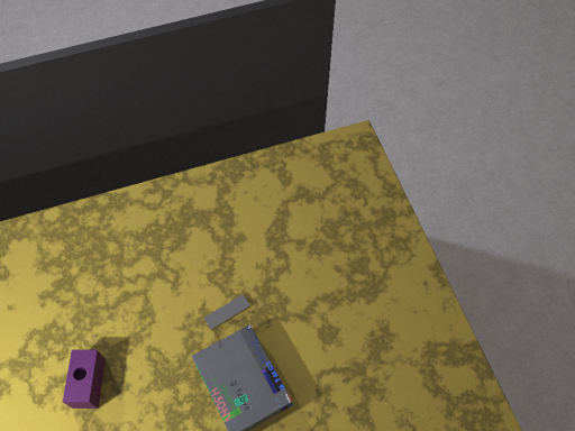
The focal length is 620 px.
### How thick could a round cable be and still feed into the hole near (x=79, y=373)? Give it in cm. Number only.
1.9

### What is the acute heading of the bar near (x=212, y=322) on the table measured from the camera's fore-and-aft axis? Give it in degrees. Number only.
57

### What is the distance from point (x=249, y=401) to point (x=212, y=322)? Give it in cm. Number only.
14.3

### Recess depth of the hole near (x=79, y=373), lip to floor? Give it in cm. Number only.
1.9

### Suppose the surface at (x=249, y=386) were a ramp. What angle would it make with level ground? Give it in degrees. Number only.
0

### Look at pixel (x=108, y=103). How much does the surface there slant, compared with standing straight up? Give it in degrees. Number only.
0

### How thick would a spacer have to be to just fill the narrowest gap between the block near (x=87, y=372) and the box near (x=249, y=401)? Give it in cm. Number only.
13.7

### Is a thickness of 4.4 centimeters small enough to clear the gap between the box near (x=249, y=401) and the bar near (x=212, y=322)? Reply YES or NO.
NO.

